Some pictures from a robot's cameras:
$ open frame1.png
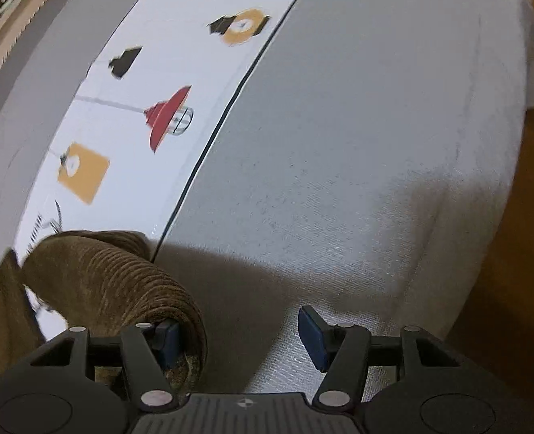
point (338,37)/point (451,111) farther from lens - point (338,37)
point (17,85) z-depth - 50.5 centimetres
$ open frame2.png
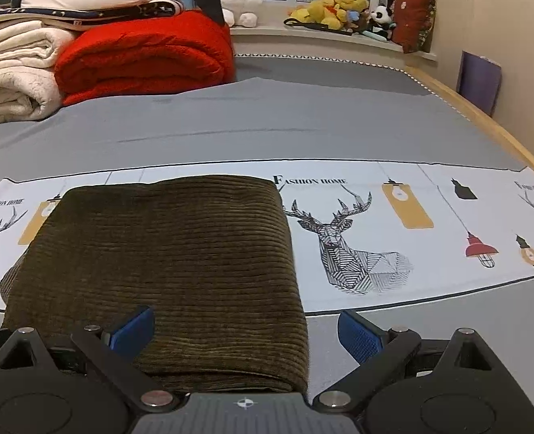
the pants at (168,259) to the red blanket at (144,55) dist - 70.1 centimetres
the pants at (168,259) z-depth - 31.4 centimetres
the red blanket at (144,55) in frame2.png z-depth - 72.8 centimetres
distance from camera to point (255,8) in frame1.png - 27.4 centimetres
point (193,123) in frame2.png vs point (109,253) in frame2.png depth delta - 37.0 centimetres
